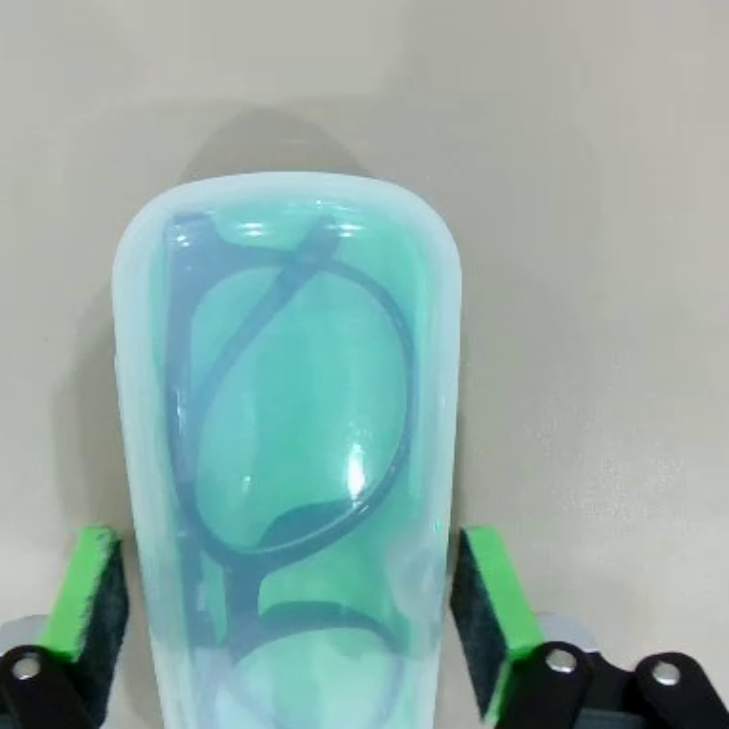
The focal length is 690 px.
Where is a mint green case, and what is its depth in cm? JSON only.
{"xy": [289, 300], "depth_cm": 12.0}
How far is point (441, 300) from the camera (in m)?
0.129
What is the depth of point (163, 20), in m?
0.123
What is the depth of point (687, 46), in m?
0.131
